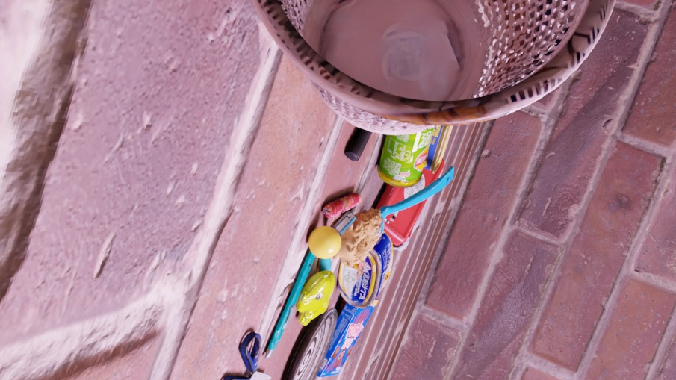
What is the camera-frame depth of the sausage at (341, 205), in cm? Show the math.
Opposite edges: (323, 215), (358, 194)
True size parallel to the image plane ≈ 5.5 cm
Size in the image = √((358 − 323)² + (215 − 194)²) = 41 px
Focal length ≈ 690 px
Depth = focal length × true size / size in the image = 690 × 5.5 / 41 = 92.6 cm
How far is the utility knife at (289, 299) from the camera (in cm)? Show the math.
Opposite edges: (312, 253), (267, 357)
True size parallel to the image plane ≈ 14.2 cm
Size in the image = √((312 − 267)² + (357 − 253)²) = 113 px
Depth = focal length × true size / size in the image = 690 × 14.2 / 113 = 86.7 cm
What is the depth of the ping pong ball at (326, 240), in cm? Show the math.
Opposite edges: (307, 242), (342, 242)
True size parallel to the image plane ≈ 4.2 cm
Size in the image = 342 − 307 = 35 px
Depth = focal length × true size / size in the image = 690 × 4.2 / 35 = 82.8 cm
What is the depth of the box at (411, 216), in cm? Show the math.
Opposite edges: (443, 159), (392, 242)
True size parallel to the image plane ≈ 17.6 cm
Size in the image = √((443 − 392)² + (242 − 159)²) = 97 px
Depth = focal length × true size / size in the image = 690 × 17.6 / 97 = 125.2 cm
